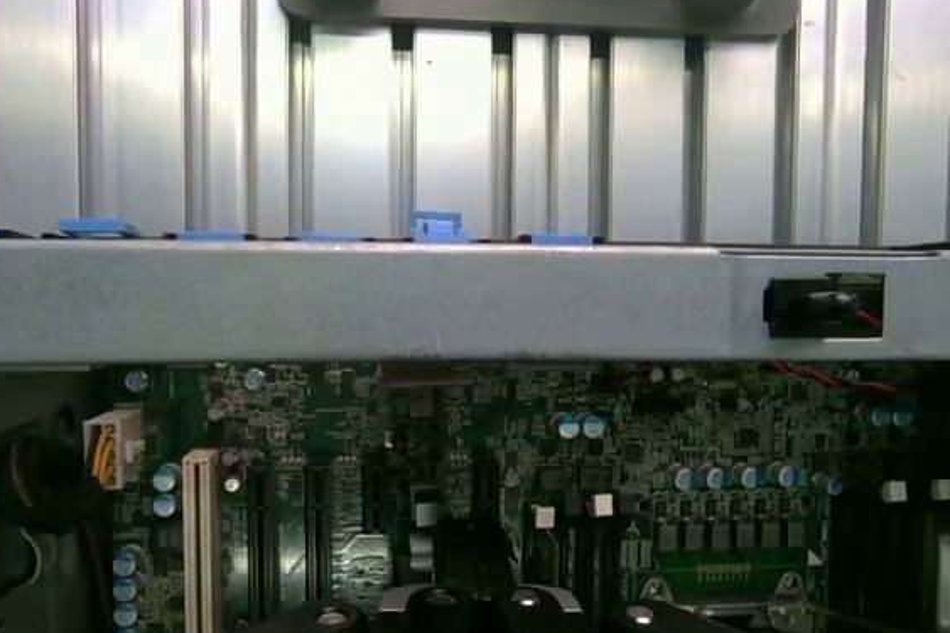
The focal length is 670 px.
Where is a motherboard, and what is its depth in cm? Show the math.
Pixel: (679, 483)
Endpoints: (113, 514), (829, 506)
Apparent size = √((829 − 113)² + (514 − 506)²) = 716 px
Actual size ≈ 27.2 cm
Distance = focal length × actual size ÷ apparent size = 670 × 27.2 ÷ 716 = 25.5 cm
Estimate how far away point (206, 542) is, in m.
0.230
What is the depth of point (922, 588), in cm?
26.4
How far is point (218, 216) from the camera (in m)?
0.255
